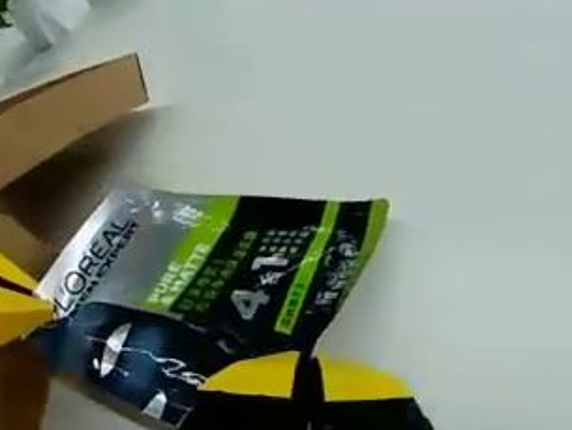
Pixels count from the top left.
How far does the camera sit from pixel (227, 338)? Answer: In camera coordinates, pixel (227, 338) has a depth of 13.9cm.
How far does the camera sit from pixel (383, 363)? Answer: In camera coordinates, pixel (383, 363) has a depth of 14.6cm.
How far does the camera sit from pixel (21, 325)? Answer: In camera coordinates, pixel (21, 325) has a depth of 14.1cm.
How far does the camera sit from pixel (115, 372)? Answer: In camera coordinates, pixel (115, 372) has a depth of 14.1cm.
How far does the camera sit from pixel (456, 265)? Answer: In camera coordinates, pixel (456, 265) has a depth of 15.4cm.
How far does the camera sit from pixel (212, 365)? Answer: In camera coordinates, pixel (212, 365) has a depth of 13.3cm.
